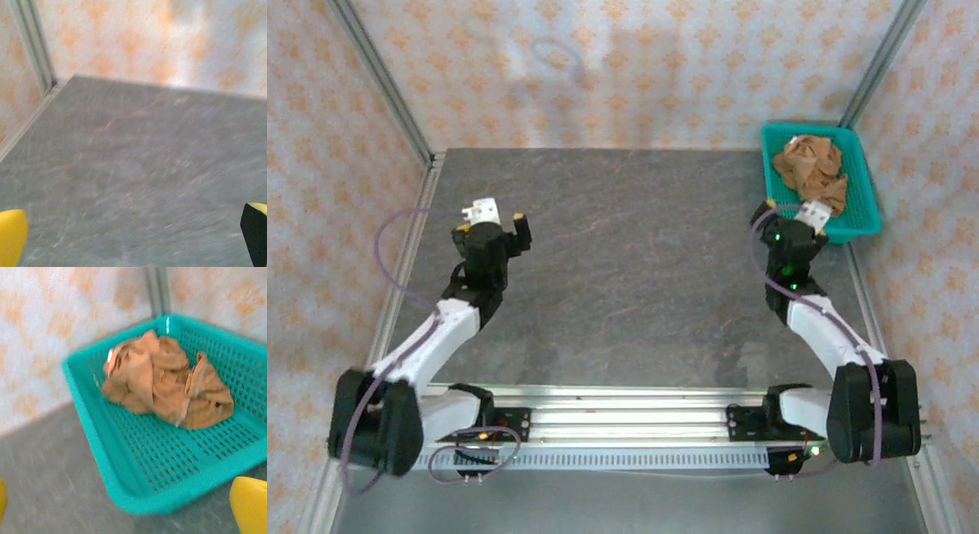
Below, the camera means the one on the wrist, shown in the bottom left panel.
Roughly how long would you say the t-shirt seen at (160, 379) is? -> roughly 23.4 cm
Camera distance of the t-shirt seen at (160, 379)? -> roughly 37.4 cm
